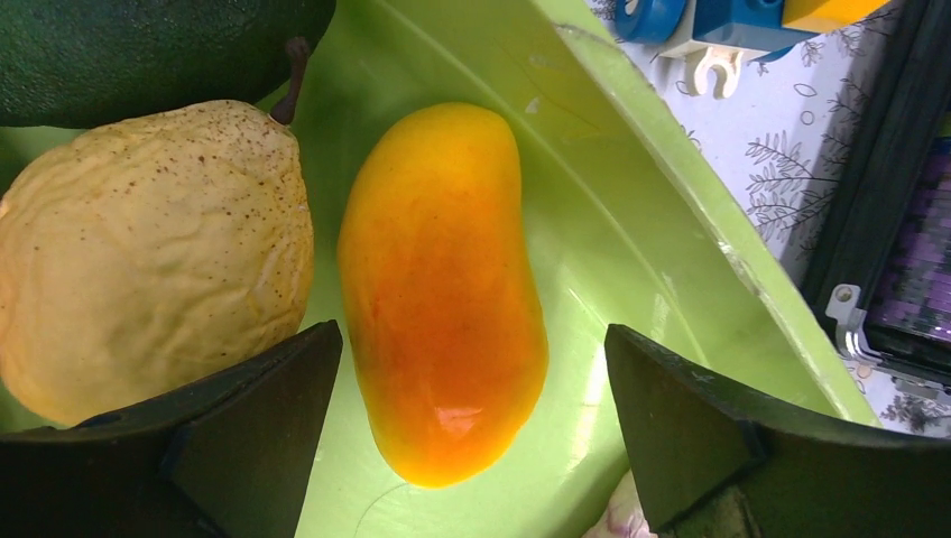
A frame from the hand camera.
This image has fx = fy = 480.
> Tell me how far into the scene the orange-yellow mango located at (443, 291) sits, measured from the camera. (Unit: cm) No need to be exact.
13 cm.
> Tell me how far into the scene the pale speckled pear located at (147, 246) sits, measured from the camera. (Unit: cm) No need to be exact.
10 cm.
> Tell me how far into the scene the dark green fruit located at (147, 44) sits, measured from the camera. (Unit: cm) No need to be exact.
11 cm.
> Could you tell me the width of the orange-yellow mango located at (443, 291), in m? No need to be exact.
0.05 m.
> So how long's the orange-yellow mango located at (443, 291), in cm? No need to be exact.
11 cm.
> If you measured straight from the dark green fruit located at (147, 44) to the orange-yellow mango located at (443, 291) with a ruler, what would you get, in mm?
88 mm.
